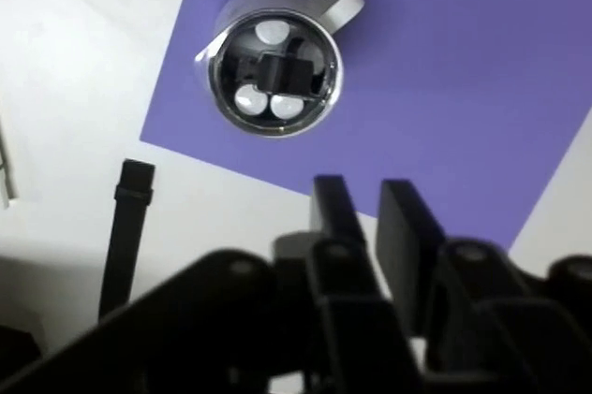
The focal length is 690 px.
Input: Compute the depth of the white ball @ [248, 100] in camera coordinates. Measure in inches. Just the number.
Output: 17.5
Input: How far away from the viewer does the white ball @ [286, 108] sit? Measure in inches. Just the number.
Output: 17.6
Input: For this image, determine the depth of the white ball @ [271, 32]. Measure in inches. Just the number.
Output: 16.8
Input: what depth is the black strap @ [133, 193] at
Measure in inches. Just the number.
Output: 22.4
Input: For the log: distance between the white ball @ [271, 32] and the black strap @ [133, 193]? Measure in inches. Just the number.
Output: 8.2
